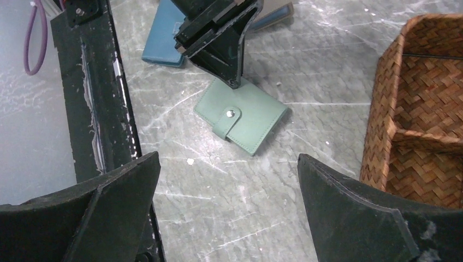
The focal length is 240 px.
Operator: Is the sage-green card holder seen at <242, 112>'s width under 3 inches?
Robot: no
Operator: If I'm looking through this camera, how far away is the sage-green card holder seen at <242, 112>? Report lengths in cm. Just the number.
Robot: 30.6
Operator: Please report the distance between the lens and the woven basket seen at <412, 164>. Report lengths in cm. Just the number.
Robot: 25.7
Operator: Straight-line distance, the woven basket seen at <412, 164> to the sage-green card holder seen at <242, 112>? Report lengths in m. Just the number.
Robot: 0.201
